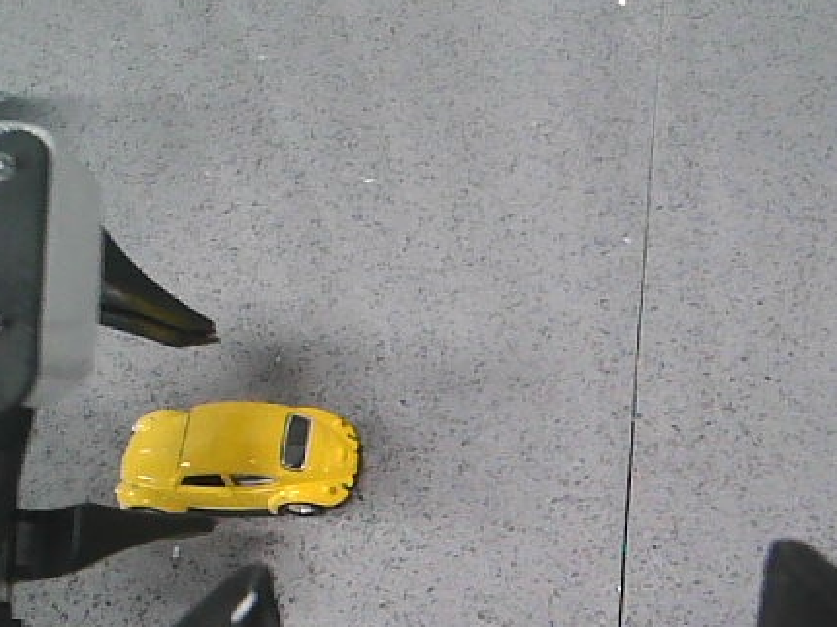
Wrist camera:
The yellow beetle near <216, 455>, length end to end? ~103 mm
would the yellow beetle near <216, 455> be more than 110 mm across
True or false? false
